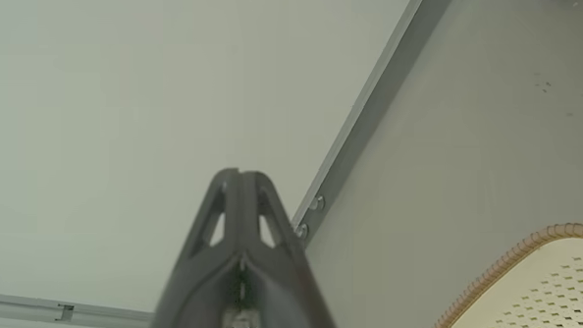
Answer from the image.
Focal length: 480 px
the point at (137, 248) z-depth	99.3 cm
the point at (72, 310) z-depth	104.0 cm
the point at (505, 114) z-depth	68.6 cm
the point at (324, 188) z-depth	109.9 cm
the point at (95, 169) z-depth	85.6 cm
